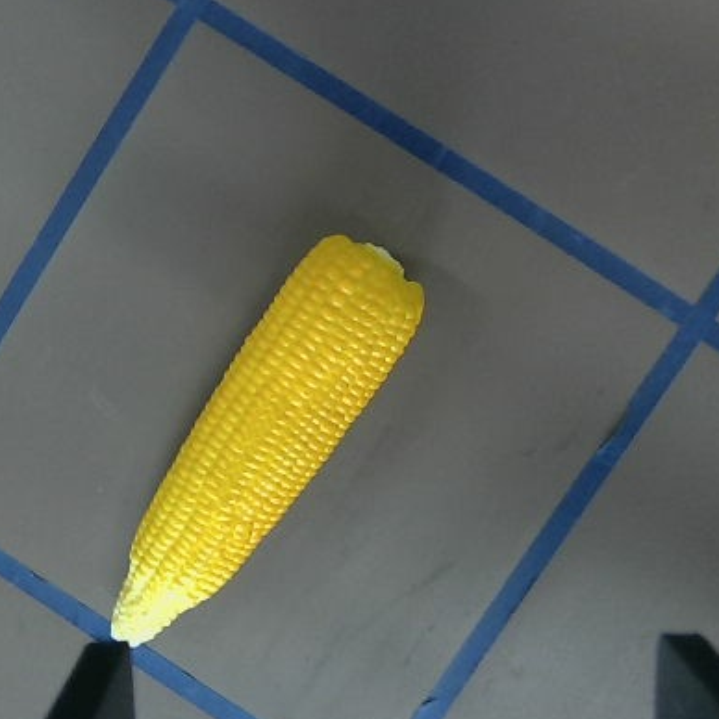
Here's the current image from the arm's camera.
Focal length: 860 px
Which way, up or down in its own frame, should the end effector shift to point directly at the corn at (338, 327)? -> up
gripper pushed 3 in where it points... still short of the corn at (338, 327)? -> yes
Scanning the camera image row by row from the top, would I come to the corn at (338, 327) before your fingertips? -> yes
